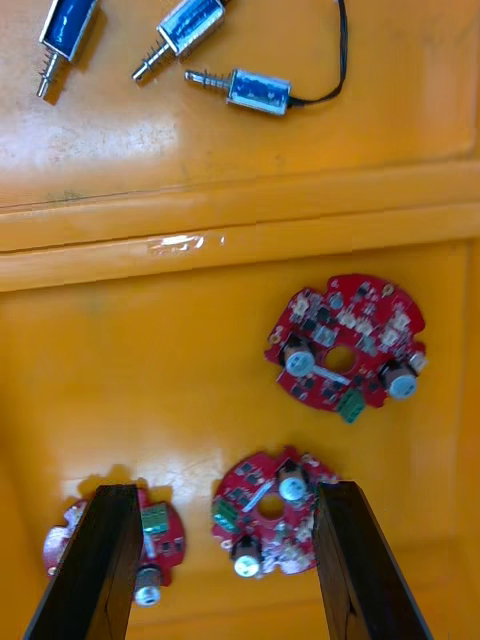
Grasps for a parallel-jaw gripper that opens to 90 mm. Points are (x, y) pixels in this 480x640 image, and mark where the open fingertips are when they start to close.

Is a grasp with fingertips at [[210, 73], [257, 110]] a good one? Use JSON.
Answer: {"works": false, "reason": "too_narrow"}

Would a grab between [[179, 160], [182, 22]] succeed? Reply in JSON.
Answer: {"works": false, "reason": "blocked"}

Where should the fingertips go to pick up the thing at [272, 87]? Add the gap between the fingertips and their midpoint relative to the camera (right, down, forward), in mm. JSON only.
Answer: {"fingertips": [[259, 139], [267, 57]], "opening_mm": 39, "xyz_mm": [17, -109, 201]}

